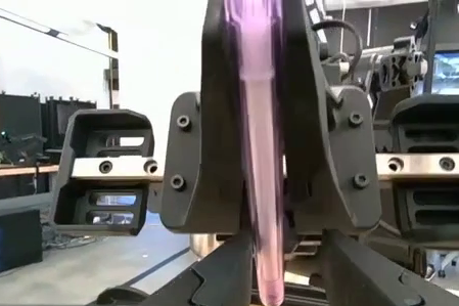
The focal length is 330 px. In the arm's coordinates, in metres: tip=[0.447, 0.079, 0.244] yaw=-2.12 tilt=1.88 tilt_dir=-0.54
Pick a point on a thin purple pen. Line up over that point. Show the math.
Thin purple pen: pixel (262, 157)
Where the gripper would land: (289, 244)
Error right in the image ≈ -0.010 m
Error up in the image ≈ -0.018 m (measured in the arm's xy plane; from this camera angle, the point appears above the landing spot)
Image right, in the arm's axes = (cos(yaw), sin(yaw)) = (cos(-2.12), sin(-2.12)) = (-0.522, -0.853)
Image up, in the arm's axes = (-sin(yaw), cos(yaw)) = (0.853, -0.522)
Move = error right × image right + error up × image up = -0.010 × (-0.522, -0.853) + (-0.018) × (0.853, -0.522) = (-0.010, 0.018) m
New position = tip + move = (0.447, 0.079) + (-0.010, 0.018) = (0.437, 0.097) m
Distance to move = √((-0.010)² + 0.018²) = 0.021 m
Lined up already (within 0.02 m)? 0.021 ≥ 0.02, so no
